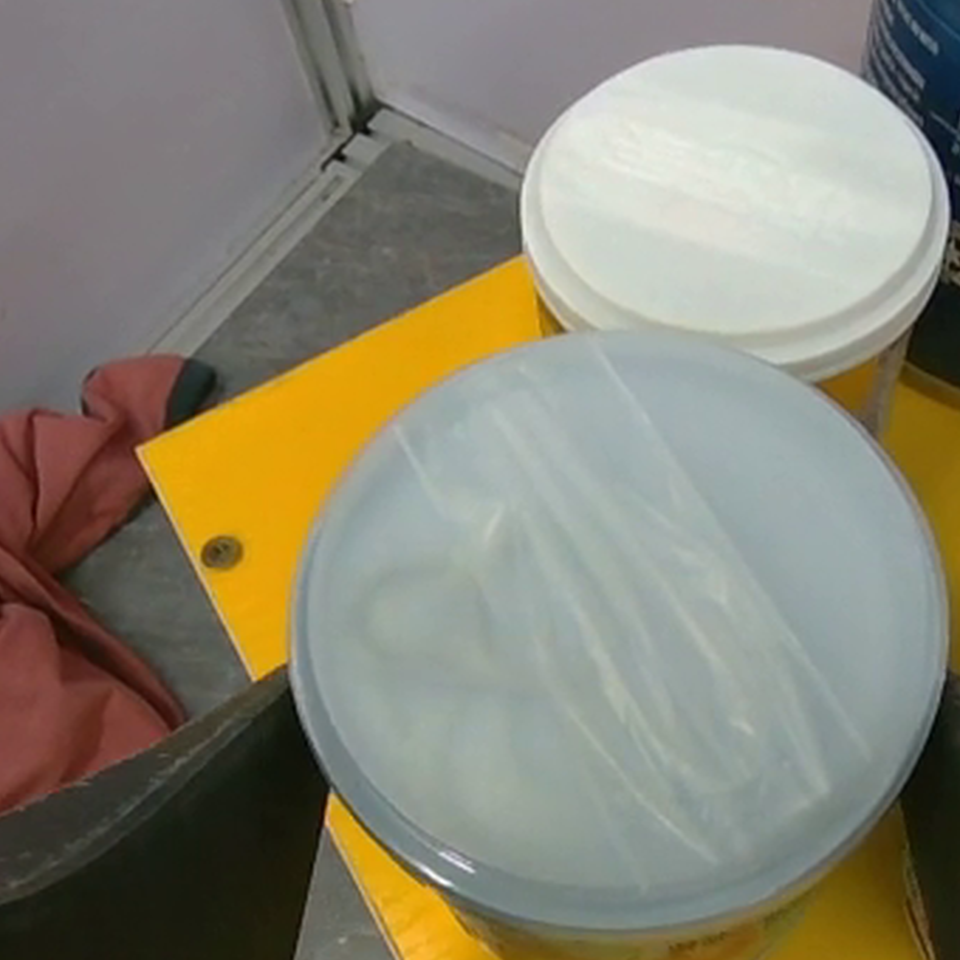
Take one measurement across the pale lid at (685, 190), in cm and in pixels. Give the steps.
Real size ≈ 6.5 cm
Opposite edges: (532, 158), (943, 246)
Apparent size = sqrt((943 - 532)^2 + (246 - 158)^2) = 420 px
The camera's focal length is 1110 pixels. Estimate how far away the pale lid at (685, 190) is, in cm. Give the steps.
Depth = focal length * real size / apparent size = 1110 * 6.5 / 420 = 17.2 cm
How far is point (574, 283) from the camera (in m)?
0.16
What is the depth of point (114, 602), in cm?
61.5
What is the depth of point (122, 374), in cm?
64.9
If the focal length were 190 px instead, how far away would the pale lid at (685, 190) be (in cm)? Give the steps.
Depth = focal length * real size / apparent size = 190 * 6.5 / 420 = 2.9 cm
